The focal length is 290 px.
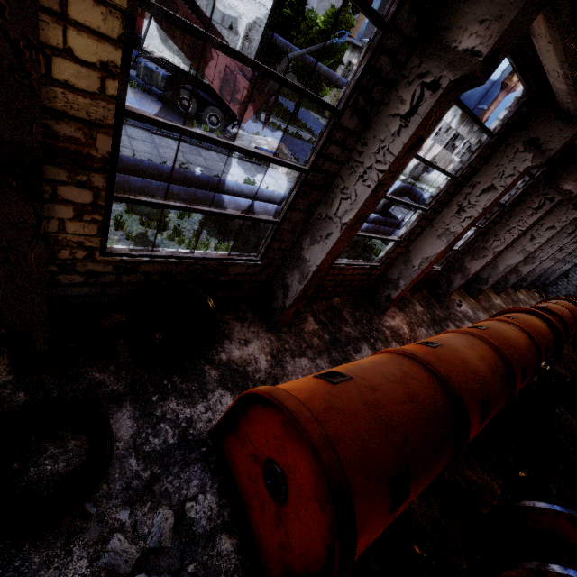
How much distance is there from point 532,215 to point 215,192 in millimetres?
10980

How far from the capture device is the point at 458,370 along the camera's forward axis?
5180 millimetres

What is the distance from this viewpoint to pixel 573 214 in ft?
41.1

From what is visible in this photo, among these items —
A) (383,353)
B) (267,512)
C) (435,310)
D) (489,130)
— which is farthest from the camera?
(435,310)

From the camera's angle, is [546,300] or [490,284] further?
[546,300]

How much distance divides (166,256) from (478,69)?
16.6ft

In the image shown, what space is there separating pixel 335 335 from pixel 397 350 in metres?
2.64

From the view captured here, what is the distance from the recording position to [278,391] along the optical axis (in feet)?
11.1

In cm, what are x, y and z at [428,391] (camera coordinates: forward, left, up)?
(434, -211, -155)

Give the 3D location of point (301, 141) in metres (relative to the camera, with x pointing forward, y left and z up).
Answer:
(25.23, -1.14, 12.81)

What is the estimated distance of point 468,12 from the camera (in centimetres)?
359

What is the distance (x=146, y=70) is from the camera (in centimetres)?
1395

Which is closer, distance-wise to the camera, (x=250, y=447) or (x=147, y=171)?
(x=250, y=447)

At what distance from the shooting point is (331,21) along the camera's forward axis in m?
23.7

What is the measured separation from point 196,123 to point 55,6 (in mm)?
15189

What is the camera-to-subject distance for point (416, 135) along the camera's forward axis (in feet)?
13.9

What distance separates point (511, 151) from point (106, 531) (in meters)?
10.3

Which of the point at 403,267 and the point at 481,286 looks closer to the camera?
the point at 403,267

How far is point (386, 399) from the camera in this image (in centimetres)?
380

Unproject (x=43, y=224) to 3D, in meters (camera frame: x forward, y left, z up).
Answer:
(2.78, 2.36, 0.62)

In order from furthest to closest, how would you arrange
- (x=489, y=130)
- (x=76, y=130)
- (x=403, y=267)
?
1. (x=403, y=267)
2. (x=489, y=130)
3. (x=76, y=130)

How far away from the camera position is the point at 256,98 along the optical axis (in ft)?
47.2

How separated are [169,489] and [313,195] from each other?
511 cm
